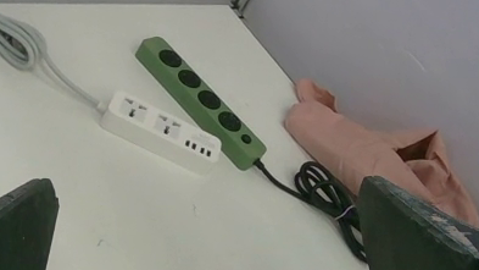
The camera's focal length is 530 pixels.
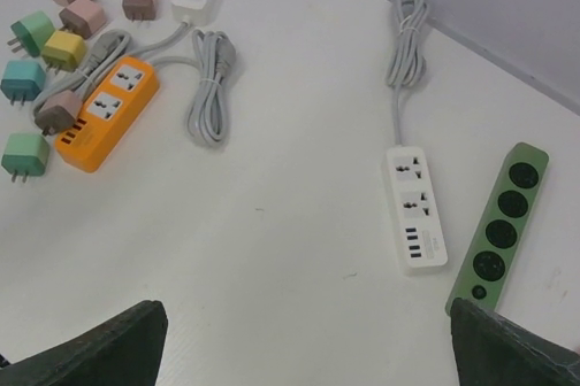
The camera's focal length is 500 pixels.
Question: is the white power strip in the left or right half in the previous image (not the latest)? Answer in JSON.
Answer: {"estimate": "left"}

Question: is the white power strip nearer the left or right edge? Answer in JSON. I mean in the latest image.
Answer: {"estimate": "right"}

